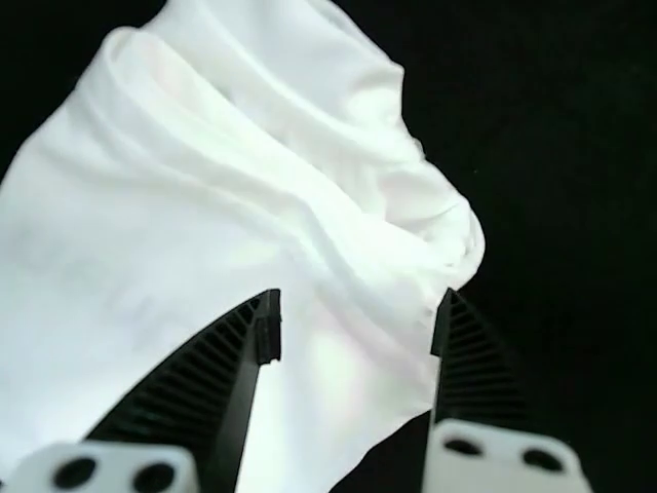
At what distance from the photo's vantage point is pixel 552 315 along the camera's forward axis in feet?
0.478

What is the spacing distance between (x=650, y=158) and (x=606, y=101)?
0.84 inches

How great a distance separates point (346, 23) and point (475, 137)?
4.7 cm

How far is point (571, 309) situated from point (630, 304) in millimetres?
18

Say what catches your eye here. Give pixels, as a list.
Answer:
- white shirt (206,205)

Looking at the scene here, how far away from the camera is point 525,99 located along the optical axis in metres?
0.129

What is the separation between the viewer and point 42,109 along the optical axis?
13.5cm

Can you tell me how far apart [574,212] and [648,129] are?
2.9 cm

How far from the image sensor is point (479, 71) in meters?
0.128

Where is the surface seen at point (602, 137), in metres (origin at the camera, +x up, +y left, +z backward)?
(0.029, -0.080, -0.131)

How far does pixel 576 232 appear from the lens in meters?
0.138

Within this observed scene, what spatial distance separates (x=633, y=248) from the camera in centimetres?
13.9

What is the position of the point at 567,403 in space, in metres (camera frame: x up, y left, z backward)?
(-0.053, -0.082, -0.153)

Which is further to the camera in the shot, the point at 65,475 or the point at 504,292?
the point at 504,292

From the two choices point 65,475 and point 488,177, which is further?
point 488,177

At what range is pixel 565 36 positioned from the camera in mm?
125

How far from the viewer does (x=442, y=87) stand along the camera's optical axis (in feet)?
0.424
